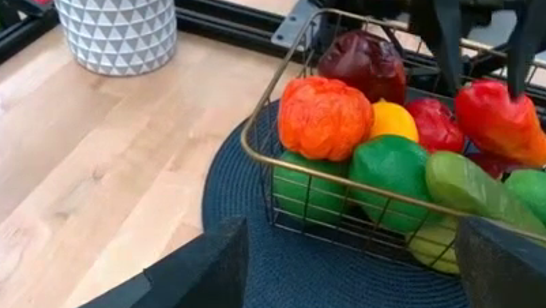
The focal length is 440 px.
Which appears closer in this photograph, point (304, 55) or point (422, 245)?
point (422, 245)

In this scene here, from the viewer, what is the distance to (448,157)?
0.937 ft

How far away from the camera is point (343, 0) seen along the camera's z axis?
515 millimetres

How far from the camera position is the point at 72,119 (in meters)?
0.494

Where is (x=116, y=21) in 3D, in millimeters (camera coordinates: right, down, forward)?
(-168, -144, 494)

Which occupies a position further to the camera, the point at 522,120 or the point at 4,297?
the point at 522,120

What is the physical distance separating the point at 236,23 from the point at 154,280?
0.586 metres

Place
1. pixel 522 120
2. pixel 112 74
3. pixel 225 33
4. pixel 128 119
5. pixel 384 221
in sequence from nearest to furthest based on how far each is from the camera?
pixel 384 221 → pixel 522 120 → pixel 128 119 → pixel 112 74 → pixel 225 33

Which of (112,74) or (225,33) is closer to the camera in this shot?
(112,74)

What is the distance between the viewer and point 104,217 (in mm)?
410

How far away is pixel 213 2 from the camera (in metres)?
0.650

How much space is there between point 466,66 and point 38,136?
1.588ft

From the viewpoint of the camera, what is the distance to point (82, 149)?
1.524 feet

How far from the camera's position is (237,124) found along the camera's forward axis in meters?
0.503

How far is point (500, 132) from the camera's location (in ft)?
1.273

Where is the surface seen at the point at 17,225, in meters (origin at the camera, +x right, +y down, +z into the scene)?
(-0.221, 0.062, 0.399)

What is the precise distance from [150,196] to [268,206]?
0.113 metres

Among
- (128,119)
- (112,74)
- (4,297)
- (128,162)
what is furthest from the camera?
(112,74)

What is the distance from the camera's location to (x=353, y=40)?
40.0cm

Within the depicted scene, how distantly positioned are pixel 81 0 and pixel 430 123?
379 millimetres

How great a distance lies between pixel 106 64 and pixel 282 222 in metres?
0.289

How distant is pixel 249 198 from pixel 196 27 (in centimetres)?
29.6

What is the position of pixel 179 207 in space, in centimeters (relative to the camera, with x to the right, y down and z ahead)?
(-8.7, 5.1, 42.1)
